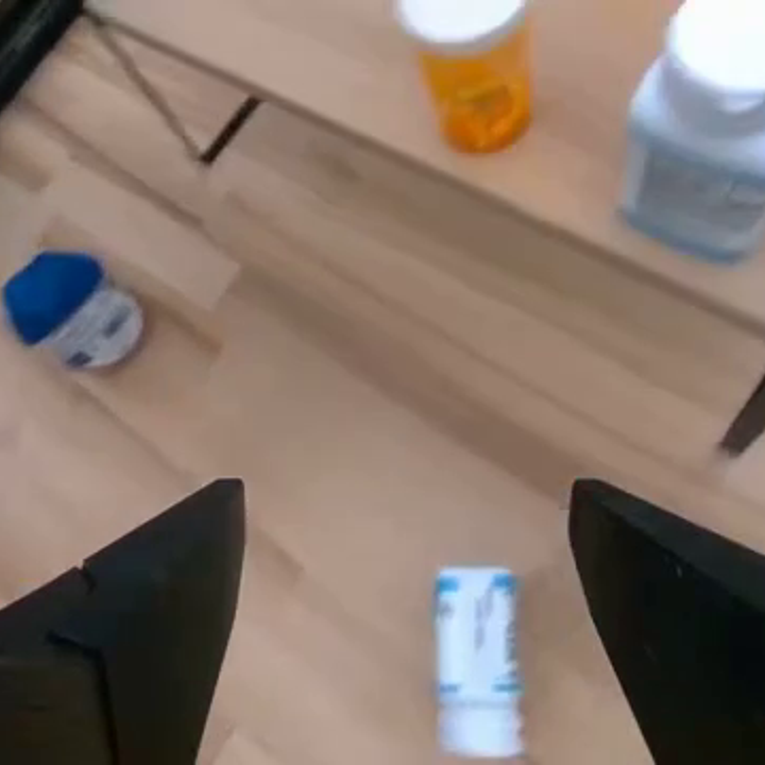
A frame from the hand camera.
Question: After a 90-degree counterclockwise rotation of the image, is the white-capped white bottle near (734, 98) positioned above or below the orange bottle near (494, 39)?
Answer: above

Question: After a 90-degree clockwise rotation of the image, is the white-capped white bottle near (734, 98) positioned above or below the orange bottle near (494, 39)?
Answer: below

